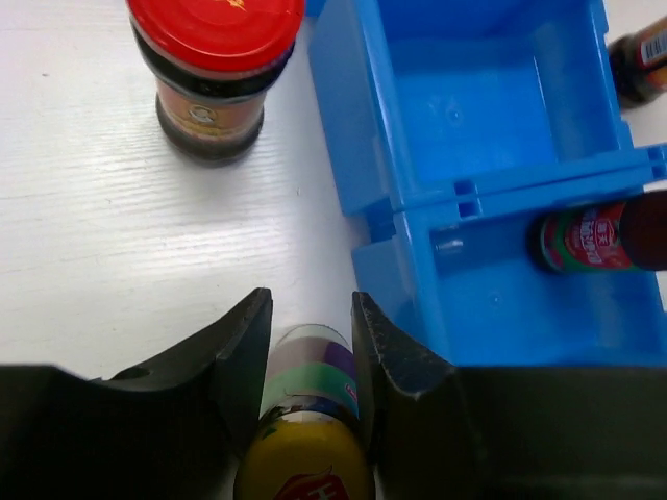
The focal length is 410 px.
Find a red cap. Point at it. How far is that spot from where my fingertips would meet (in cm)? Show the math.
Where the fingertips would meet: at (310, 300), depth ~ 14.9 cm
Red cap: at (214, 35), depth ~ 14.6 cm
Ahead = object depth - fingertip depth = 14.6 - 14.9 = -0.3 cm
Right of the fingertips ~ -3.5 cm
Down from the fingertips ~ -9.5 cm
Distance = sqrt(ahead**2 + right**2 + down**2) = sqrt((-0.3)**2 + (-3.5)**2 + (-9.5)**2) = 10.1 cm
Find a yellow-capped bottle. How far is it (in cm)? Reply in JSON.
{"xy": [306, 455], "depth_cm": 8.6}
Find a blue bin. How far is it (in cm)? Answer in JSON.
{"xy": [452, 99], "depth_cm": 32.9}
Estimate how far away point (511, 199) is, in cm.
20.7
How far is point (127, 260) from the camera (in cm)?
25.5
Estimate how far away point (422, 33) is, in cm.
31.3
